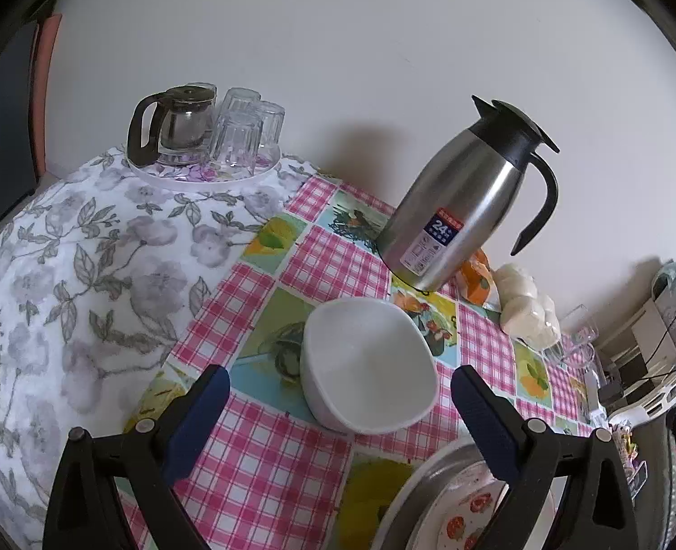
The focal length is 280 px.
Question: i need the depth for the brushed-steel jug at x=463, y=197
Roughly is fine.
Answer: Approximately 287 mm

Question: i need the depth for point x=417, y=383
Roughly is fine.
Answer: Approximately 216 mm

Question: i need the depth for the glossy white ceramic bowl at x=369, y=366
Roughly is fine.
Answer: Approximately 261 mm

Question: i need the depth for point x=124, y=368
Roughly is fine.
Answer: Approximately 163 mm

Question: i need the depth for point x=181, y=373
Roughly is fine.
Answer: Approximately 185 mm

